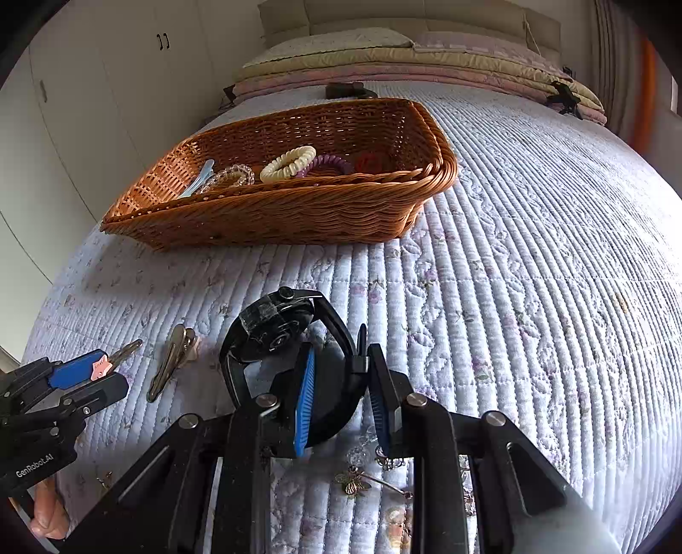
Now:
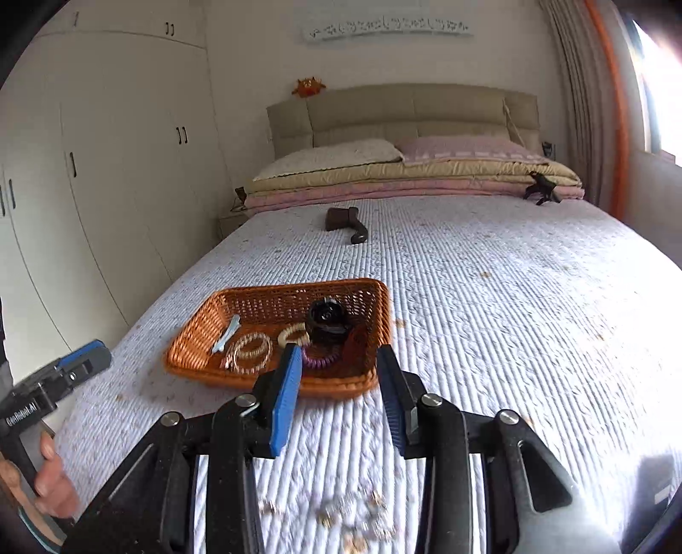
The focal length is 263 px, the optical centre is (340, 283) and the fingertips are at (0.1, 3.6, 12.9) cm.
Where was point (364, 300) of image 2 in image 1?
[389, 120]
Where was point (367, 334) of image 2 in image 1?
[396, 153]
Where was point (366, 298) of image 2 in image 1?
[392, 118]
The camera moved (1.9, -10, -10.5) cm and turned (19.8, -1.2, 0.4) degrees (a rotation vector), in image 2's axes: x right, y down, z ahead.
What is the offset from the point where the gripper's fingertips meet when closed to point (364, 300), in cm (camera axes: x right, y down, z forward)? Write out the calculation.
Match in image 1: (389, 120)
Lens distortion: too large to triangulate
Depth: about 37.6 cm
Right of the camera = (x - centre x) * depth / focal length = (364 - 340) * 37.6 / 263 = 3.4 cm
Down from the camera = (y - centre y) * depth / focal length = (300 - 283) * 37.6 / 263 = 2.4 cm
Offset = (right, down, depth) - fingertips = (3.4, 2.4, 37.6) - (0.1, 3.6, 12.9) = (3.3, -1.2, 24.7) cm
If I closed now, would that point be between the fingertips? no
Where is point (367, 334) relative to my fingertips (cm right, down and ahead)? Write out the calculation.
Match in image 1: (396, 153)
Lens distortion: too large to triangulate
Depth: about 35.7 cm
Right of the camera: about 3.7 cm
Down from the camera: about 7.1 cm
Offset = (right, down, depth) - fingertips = (3.7, 7.1, 35.7) - (0.1, 3.6, 12.9) = (3.6, 3.5, 22.8) cm
If I closed now, would that point be between the fingertips? no
